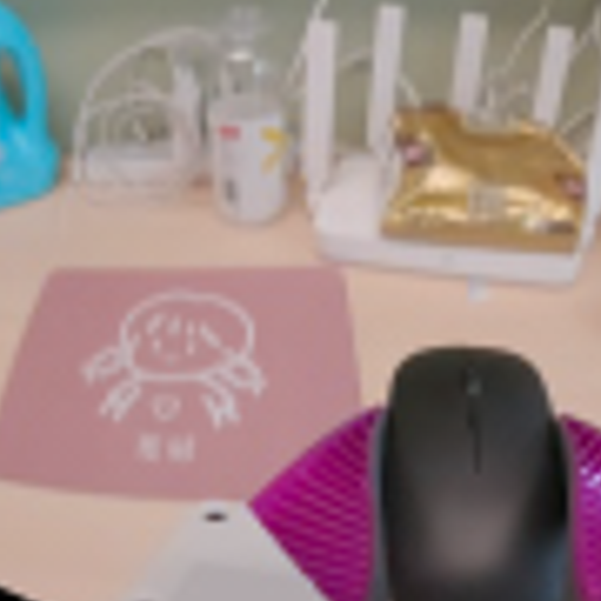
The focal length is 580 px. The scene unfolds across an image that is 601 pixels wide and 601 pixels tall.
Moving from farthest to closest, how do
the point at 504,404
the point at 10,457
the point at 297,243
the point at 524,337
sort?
1. the point at 297,243
2. the point at 524,337
3. the point at 10,457
4. the point at 504,404

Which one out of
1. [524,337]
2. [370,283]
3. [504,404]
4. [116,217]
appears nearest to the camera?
[504,404]

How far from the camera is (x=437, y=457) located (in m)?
0.13

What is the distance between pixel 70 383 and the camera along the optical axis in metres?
0.39

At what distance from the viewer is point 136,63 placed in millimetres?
570

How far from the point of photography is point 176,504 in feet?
1.07

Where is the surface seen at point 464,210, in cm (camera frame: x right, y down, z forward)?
(12.2, -6.8, 42.5)

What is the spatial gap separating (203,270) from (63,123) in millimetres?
294

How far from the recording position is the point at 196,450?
1.160 feet

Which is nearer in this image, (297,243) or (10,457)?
(10,457)

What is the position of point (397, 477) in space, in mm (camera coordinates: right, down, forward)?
(20, 41, 129)

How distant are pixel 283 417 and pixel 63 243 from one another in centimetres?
28.5

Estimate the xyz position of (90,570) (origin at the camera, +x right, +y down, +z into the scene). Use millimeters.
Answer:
(-131, 156, 290)

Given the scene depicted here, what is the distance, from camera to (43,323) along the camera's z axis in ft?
1.44

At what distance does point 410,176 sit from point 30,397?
33.2cm

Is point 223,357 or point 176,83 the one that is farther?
point 176,83

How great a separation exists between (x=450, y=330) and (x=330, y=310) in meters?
0.09

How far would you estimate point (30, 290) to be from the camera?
46.9cm

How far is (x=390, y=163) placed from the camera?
0.45 m

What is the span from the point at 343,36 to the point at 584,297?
1.117 ft

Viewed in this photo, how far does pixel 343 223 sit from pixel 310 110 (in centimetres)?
9.7

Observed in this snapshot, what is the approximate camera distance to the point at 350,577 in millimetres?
92
